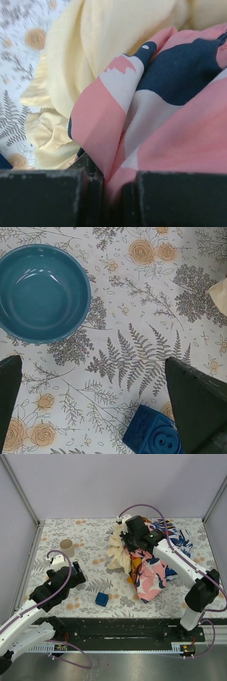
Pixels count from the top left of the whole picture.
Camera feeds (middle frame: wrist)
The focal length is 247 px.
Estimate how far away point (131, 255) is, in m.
0.36
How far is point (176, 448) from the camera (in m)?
0.28
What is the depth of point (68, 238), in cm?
34.1
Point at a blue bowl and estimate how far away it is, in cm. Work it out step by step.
Pixel: (39, 293)
Edge pixels: (38, 244), (38, 342)
Size in pixels = 342 - 244 = 98 px
Real size ≈ 11.5 cm
Distance from the camera = focal length · real size / size in pixels = 247 · 11.5 / 98 = 29.0 cm
